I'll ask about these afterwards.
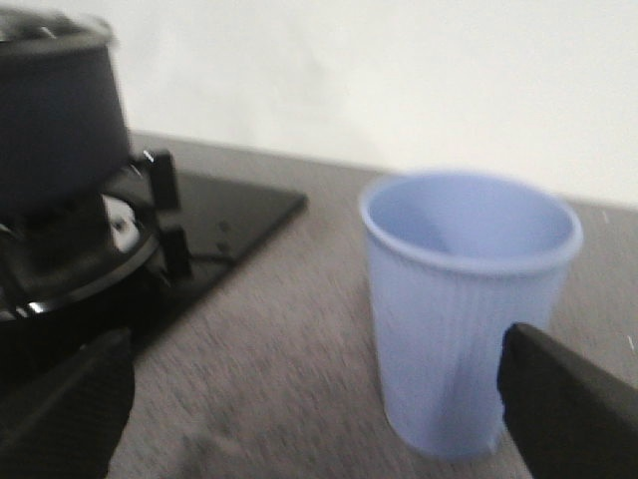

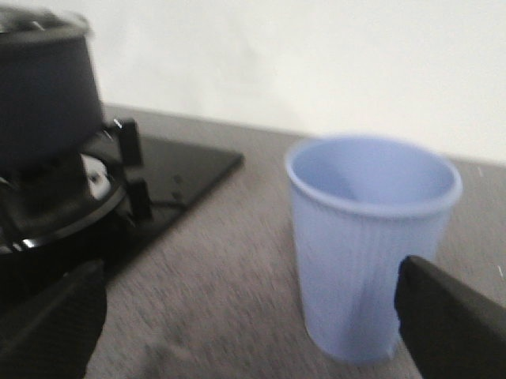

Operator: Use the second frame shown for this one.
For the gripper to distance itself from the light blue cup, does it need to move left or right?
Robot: left
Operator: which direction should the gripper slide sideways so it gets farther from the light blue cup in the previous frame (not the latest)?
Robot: left
